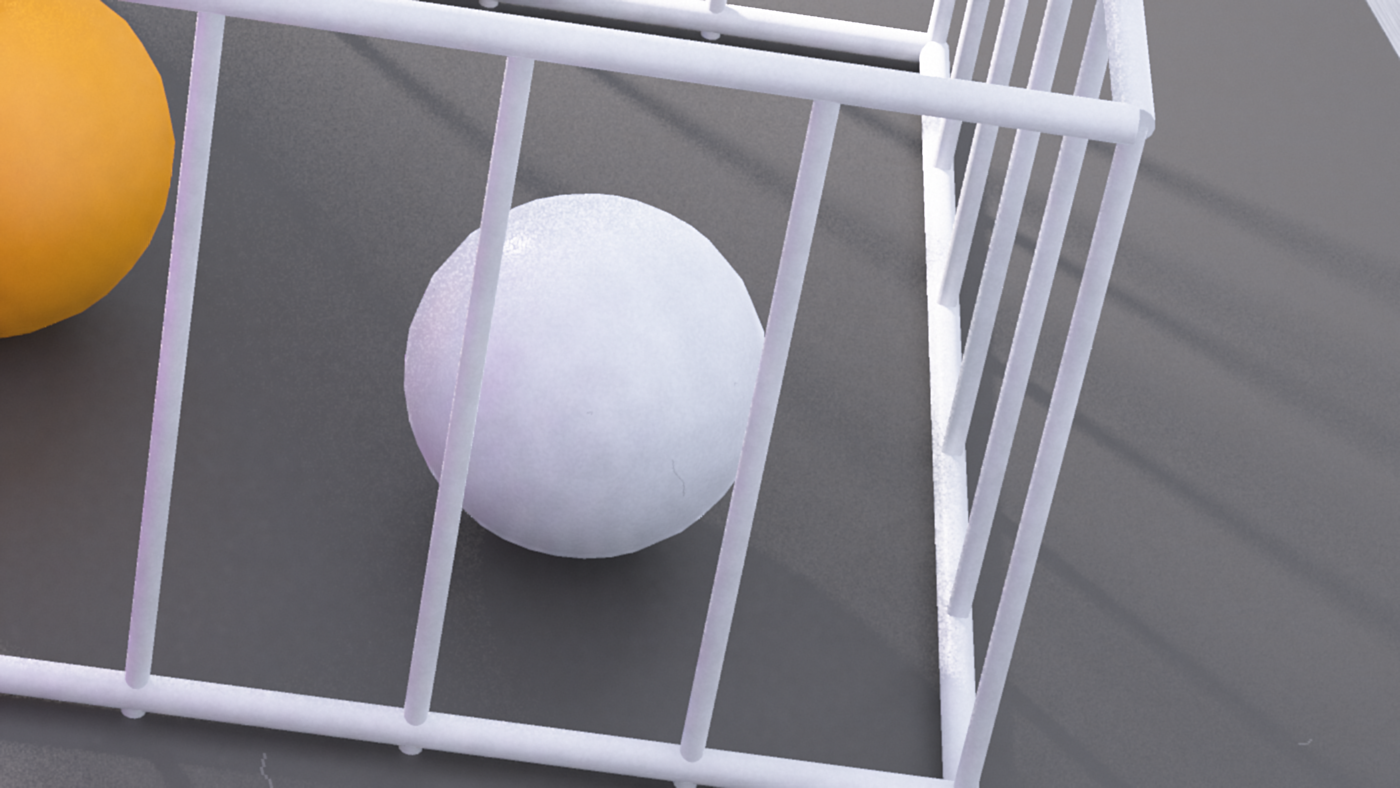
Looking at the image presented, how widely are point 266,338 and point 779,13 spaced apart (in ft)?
0.517

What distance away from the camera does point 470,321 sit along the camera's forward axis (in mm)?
731

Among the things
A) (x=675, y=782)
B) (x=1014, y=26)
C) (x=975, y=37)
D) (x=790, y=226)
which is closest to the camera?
(x=790, y=226)

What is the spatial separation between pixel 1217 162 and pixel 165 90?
216 mm

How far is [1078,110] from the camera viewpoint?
705 mm

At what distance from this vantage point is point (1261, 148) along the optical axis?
3.198 feet

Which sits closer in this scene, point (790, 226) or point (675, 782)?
point (790, 226)

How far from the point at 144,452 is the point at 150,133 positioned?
0.186 ft

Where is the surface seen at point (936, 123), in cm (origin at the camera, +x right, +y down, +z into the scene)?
(4.8, -5.5, 95.0)

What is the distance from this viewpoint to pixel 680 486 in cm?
80.3

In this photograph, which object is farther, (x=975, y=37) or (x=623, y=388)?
(x=975, y=37)

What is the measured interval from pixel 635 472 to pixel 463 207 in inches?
5.16

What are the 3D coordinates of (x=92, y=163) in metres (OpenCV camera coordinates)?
(-0.106, -0.040, 0.822)

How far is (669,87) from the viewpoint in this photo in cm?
95.8

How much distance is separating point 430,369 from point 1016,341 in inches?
3.96

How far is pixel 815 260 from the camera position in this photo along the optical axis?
0.917 meters

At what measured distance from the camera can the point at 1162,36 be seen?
1004mm

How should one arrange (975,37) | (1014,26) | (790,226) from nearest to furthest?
(790,226), (1014,26), (975,37)

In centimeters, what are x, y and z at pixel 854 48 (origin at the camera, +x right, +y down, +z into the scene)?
(3.2, -7.2, 97.4)

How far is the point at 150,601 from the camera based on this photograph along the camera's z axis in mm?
766

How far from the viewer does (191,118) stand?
70.9 cm

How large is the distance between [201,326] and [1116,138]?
0.226 meters
